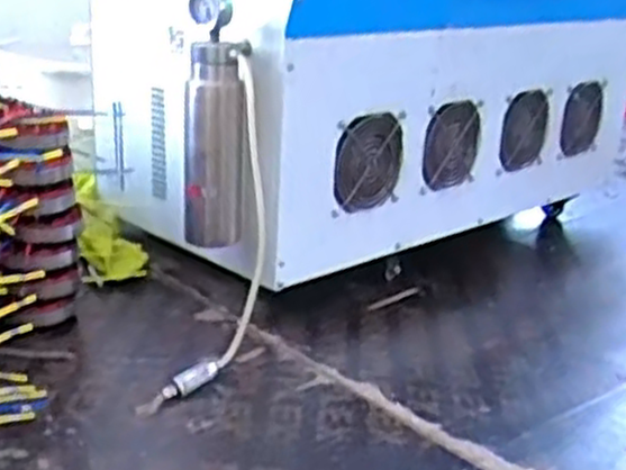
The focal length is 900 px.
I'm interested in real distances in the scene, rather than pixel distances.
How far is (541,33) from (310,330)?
1.700 ft

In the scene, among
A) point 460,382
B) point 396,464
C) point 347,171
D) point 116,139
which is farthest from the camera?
point 116,139

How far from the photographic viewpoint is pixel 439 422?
32.11 inches

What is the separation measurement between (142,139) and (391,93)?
314mm

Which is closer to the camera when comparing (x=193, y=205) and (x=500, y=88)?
(x=193, y=205)

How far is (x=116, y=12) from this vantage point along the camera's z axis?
1.089 meters

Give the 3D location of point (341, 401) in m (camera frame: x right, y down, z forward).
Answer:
(0.026, 0.156, 0.837)

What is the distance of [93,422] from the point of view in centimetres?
78.9

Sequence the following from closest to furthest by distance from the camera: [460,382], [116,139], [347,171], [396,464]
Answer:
[396,464] < [460,382] < [347,171] < [116,139]

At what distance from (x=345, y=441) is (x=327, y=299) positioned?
1.076 feet

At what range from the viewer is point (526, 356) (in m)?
0.964

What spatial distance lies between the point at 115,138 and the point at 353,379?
46.7 cm

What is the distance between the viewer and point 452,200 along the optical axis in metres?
1.148

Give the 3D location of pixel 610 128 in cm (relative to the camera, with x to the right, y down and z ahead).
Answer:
(48.0, -17.1, 144.3)

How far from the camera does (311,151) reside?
962mm

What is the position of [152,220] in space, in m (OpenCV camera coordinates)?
(-0.202, -0.018, 1.127)

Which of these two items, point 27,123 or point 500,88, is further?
point 500,88

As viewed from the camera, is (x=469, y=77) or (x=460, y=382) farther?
(x=469, y=77)

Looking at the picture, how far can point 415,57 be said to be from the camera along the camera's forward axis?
1.031m

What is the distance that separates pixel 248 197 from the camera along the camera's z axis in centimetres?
94.8

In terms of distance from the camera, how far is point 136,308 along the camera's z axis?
1.018m

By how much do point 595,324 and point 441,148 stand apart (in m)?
0.278

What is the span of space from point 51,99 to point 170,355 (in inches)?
18.79
